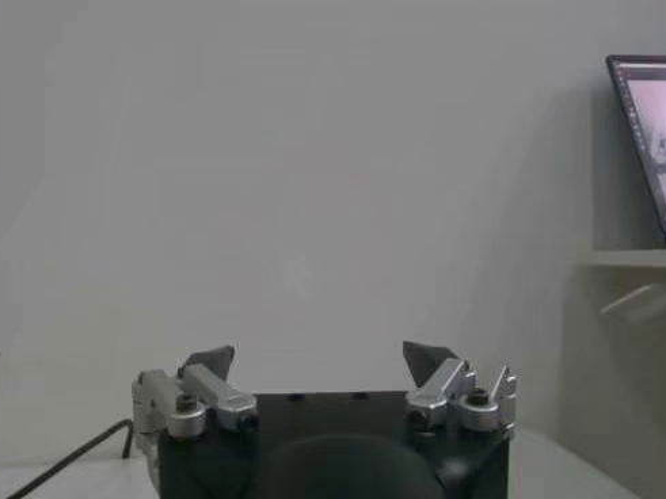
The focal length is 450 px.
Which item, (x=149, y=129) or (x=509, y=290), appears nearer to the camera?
(x=149, y=129)

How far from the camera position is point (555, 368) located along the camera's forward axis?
0.589 meters

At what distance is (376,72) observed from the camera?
1.807 ft

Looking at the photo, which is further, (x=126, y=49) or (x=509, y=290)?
(x=509, y=290)

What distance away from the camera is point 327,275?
54.0 cm

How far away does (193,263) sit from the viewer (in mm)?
513

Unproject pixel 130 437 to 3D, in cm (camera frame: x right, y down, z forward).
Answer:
(-23.6, 21.9, 50.2)

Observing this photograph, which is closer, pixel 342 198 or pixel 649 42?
pixel 342 198

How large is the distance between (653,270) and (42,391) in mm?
701

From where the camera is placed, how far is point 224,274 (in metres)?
0.519

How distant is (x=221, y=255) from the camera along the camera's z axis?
51.9cm

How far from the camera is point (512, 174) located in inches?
22.87

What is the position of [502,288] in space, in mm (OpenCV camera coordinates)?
(214, 49, 578)

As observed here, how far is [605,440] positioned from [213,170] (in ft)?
1.996

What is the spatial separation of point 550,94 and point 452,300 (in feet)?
0.966

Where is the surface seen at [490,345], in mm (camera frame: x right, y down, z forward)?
(199, 121, 575)

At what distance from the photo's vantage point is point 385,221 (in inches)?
21.75

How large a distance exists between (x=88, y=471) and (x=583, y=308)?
24.78 inches

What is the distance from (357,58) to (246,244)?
0.860 feet

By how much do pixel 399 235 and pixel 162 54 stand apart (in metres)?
0.350

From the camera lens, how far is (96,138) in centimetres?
49.3
